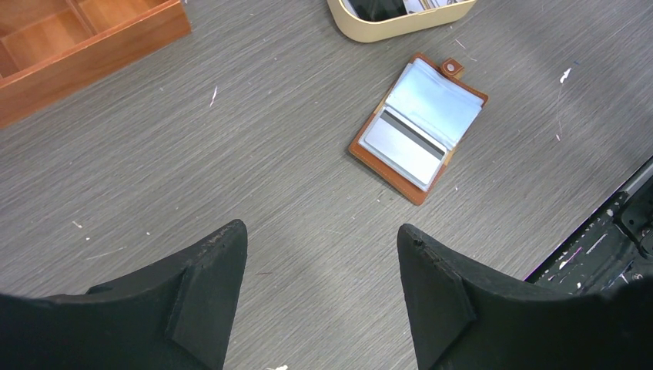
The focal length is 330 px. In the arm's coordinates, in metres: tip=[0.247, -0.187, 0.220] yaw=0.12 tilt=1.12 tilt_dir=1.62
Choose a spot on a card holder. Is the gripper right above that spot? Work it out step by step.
Card holder: pixel (404, 149)
Going straight down, the gripper lands at: (298, 250)
Error right in the picture ~ 0.115 m
Error up in the picture ~ 0.109 m
Picture right, in the arm's axes = (cos(yaw), sin(yaw)) = (cos(0.12), sin(0.12)) = (0.993, 0.120)
Picture up, in the arm's axes = (-sin(yaw), cos(yaw)) = (-0.120, 0.993)
Move = error right * picture right + error up * picture up = 0.115 * (0.993, 0.120) + 0.109 * (-0.120, 0.993) = (0.101, 0.122) m
Goal = tip + move = (0.247, -0.187) + (0.101, 0.122) = (0.348, -0.065) m
Distance to move = sqrt(0.101**2 + 0.122**2) = 0.158 m
Lined up (within 0.02 m)? 0.158 >= 0.02, so no
